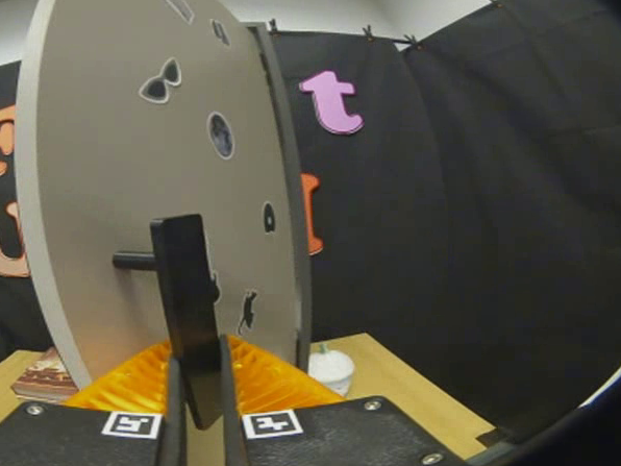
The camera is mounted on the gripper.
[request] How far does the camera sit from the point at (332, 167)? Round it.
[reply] 94 cm.
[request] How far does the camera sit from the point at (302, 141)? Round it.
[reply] 91 cm.
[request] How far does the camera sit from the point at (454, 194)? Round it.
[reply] 102 cm.
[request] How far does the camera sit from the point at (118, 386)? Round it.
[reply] 8 cm.
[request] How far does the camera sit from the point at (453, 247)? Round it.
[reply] 105 cm.
